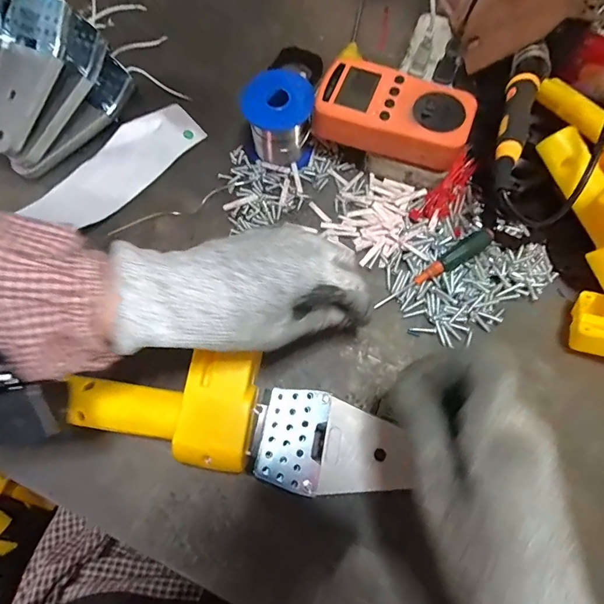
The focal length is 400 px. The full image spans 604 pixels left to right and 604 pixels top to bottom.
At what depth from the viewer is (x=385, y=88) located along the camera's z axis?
33.3 cm

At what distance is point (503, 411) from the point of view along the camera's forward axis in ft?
0.573

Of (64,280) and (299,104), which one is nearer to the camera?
(64,280)

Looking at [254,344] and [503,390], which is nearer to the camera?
[503,390]

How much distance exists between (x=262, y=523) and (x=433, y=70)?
16.76 inches

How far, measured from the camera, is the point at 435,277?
0.345 metres

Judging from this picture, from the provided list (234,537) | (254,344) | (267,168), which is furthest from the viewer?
(267,168)

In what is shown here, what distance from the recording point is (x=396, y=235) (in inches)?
13.98

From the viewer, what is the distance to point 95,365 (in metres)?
0.223

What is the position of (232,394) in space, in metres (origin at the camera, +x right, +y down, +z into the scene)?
(-0.047, 0.063, 0.272)

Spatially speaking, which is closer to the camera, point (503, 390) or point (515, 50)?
point (503, 390)

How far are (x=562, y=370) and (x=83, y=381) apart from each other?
1.206 feet

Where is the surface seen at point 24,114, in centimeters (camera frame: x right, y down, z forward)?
(-23.9, -16.1, 34.4)

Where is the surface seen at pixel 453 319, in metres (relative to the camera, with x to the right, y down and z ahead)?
(0.127, 0.014, 0.335)

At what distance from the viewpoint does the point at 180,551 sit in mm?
291

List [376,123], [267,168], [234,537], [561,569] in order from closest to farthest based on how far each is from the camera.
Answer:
[561,569] < [234,537] < [376,123] < [267,168]

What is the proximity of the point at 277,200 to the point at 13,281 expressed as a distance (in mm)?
237

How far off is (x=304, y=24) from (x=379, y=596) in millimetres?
539

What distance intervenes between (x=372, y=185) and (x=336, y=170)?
0.124ft

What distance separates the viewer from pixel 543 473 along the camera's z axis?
0.559 feet

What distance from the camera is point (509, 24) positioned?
35.3 centimetres

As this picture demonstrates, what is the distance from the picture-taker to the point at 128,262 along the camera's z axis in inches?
8.14

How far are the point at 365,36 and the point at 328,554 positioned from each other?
0.498m
